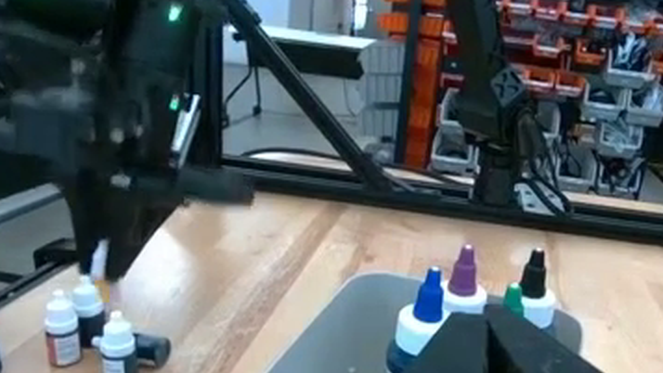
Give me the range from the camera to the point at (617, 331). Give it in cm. Somewhere near 46.3 centimeters.
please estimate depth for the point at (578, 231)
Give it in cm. Roughly 67.6 centimeters.
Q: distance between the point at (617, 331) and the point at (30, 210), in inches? Around 120.4 inches, point to point.
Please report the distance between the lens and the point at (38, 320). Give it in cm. Approximately 45.3 centimeters.
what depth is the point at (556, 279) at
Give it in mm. About 558 millimeters.
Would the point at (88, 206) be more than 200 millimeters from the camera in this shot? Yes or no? Yes.
